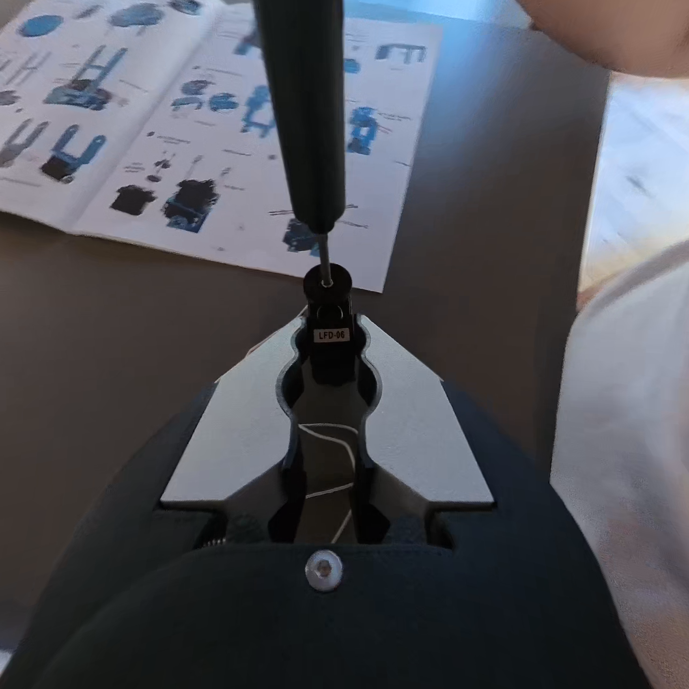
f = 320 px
**How far is pixel (514, 241) from me, looking through this camera? Answer in a sentence.**
It's roughly 20.3 cm from the lens.

**How far is pixel (541, 299) from where the picture was taken? Answer in a sentence.**
That's 18.7 cm.

**Looking at this photo, would you say pixel (658, 66) is nearer to the camera than pixel (569, 646)? Write 1 for yes and 0 for no.**
0

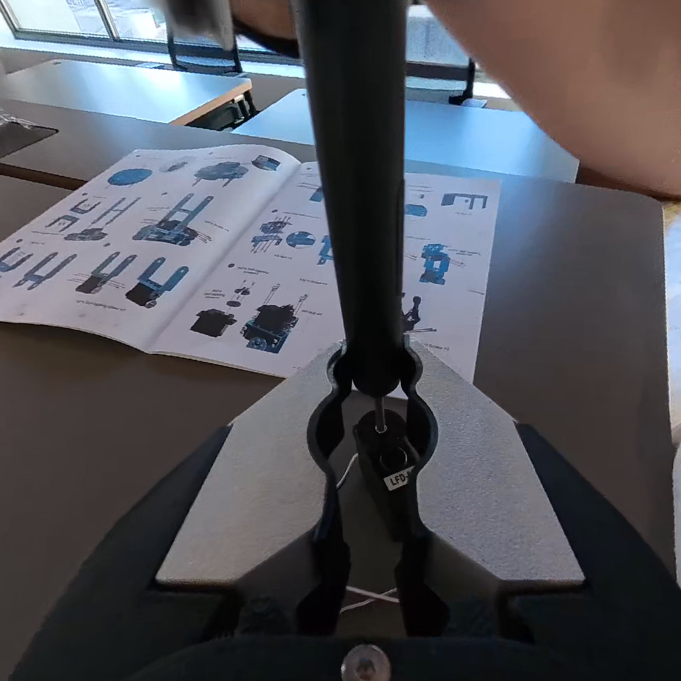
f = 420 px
**How far is pixel (207, 223) from me, looking through this camera? Answer in a sentence.**
It's roughly 37.9 cm from the lens.

**How far is pixel (212, 108) from where the picture was taken? Answer in a sentence.**
That's 193.0 cm.

**Looking at this photo, would you say pixel (277, 225) is nearer to the camera than pixel (340, 512)? Write 1 for yes and 0 for no.**
0

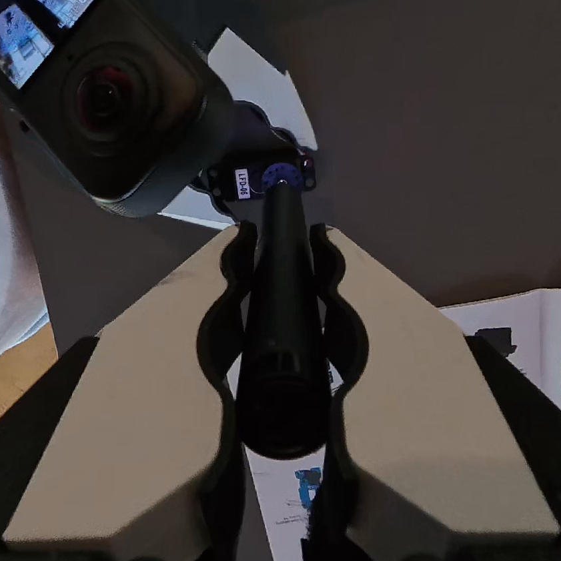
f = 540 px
**How far is pixel (387, 153) from me, looking through this camera? Answer in a sentence.**
It's roughly 30.8 cm from the lens.

**How far is pixel (90, 171) from where the picture was taken? Answer in a sentence.**
That's 12.9 cm.

**Looking at this photo, would you say pixel (525, 17) is nearer to the camera than pixel (445, 488)? Write 1 for yes and 0 for no.**
0

